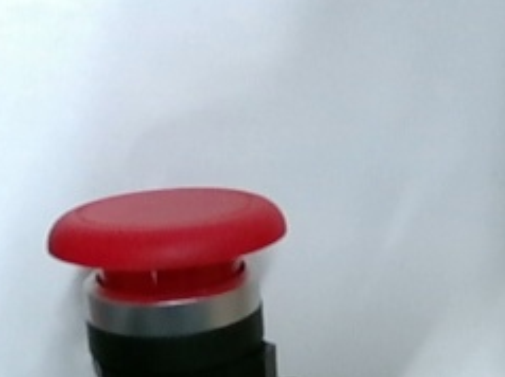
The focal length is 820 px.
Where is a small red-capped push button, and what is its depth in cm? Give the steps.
Pixel: (155, 244)
Endpoints: (49, 245), (266, 245)
Apparent size = 266 - 49 = 217 px
Real size ≈ 3.5 cm
Depth = focal length × real size / apparent size = 820 × 3.5 / 217 = 13.2 cm
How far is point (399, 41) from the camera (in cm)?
17.5
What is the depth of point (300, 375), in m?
0.19
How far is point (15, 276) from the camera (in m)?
0.17
